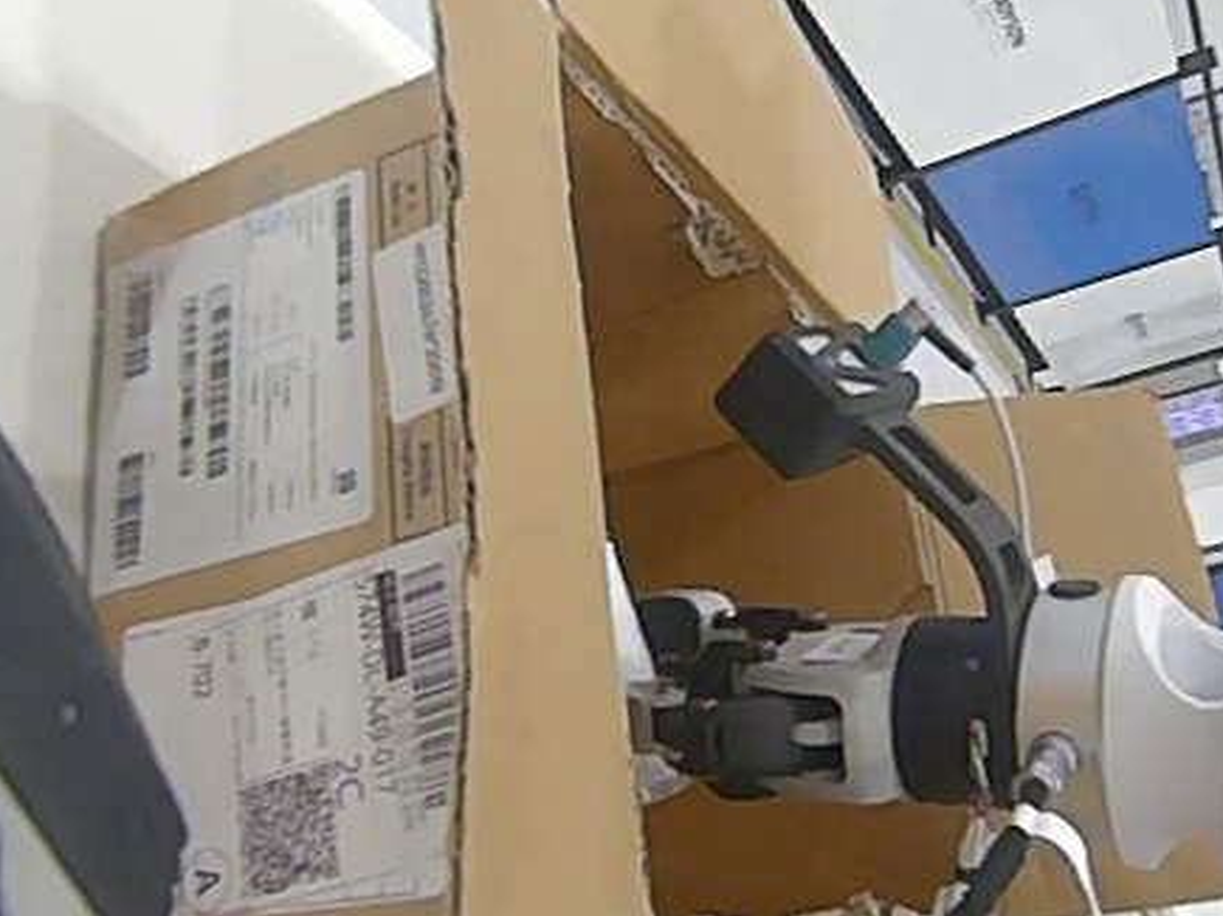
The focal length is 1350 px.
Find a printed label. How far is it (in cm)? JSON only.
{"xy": [305, 717], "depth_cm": 31.7}
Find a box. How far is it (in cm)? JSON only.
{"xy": [393, 531], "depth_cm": 32.1}
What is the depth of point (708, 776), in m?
0.400
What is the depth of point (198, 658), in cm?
33.8
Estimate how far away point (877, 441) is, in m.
0.373
